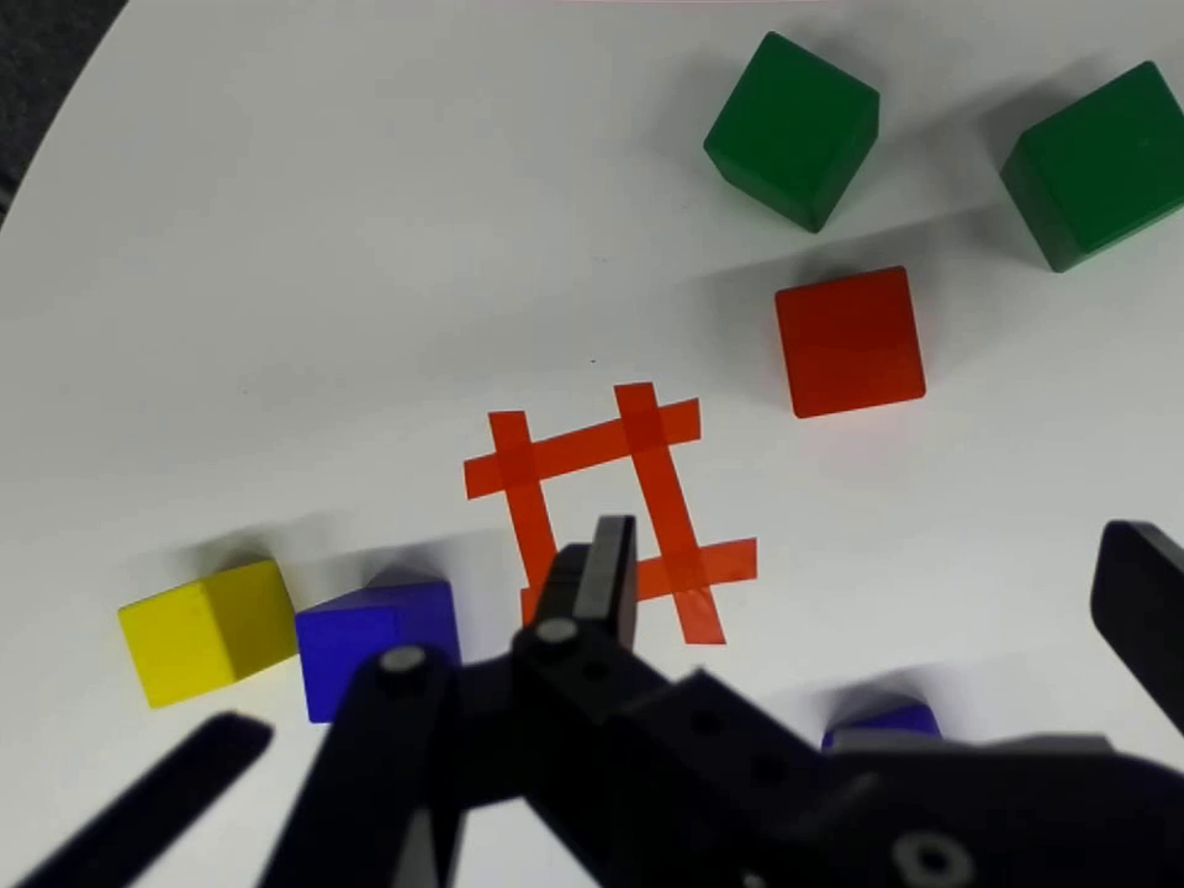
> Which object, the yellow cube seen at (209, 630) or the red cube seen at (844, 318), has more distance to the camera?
The yellow cube.
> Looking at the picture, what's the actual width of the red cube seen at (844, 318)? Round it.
5 cm.
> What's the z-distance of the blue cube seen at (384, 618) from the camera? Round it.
36 cm.
